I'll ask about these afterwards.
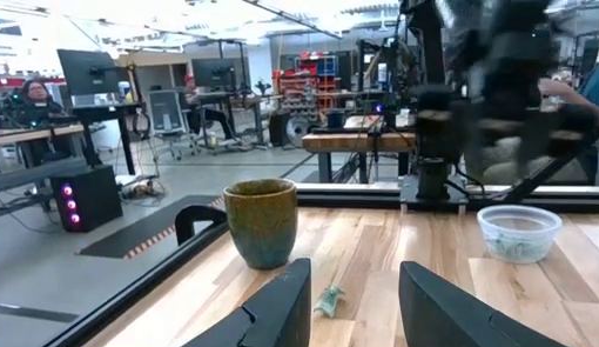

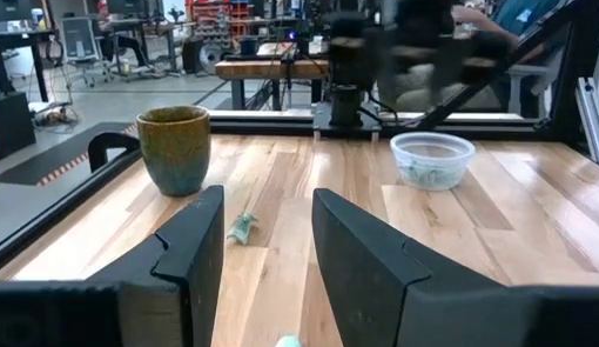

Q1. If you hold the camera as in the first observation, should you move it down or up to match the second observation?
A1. Down

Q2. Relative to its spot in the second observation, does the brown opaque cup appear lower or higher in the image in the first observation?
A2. Lower

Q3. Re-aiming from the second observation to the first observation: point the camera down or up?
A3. Up

